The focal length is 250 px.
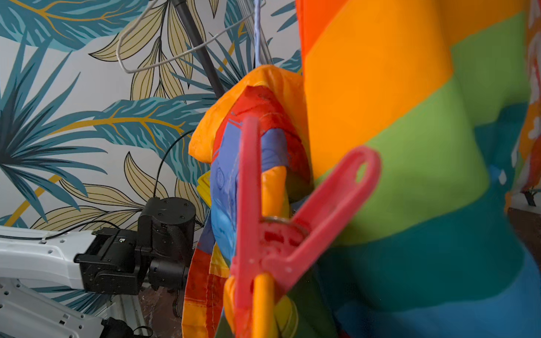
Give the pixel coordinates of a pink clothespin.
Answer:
(289, 224)

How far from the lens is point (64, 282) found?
31.2cm

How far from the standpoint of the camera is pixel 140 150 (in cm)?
70.2

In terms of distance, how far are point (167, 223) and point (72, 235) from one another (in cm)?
16.0

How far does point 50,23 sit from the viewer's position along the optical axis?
54.6cm

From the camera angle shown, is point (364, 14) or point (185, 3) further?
point (185, 3)

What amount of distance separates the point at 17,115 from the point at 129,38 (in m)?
0.310

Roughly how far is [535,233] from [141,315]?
87.1 cm

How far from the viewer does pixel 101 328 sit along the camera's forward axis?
1.384ft

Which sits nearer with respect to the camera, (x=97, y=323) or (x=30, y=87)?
(x=97, y=323)

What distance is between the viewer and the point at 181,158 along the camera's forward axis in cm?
77.7

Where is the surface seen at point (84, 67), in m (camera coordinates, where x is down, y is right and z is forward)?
(-0.231, -0.459, 0.594)

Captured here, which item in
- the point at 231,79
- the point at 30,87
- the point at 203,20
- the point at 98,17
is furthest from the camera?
the point at 231,79

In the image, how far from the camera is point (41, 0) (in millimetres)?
531

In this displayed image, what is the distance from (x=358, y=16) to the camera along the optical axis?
0.079 m

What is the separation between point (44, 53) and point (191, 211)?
55.2cm

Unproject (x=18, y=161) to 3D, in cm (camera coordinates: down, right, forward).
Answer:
(-1.6, -59.2, 54.8)

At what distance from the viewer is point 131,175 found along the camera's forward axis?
697mm
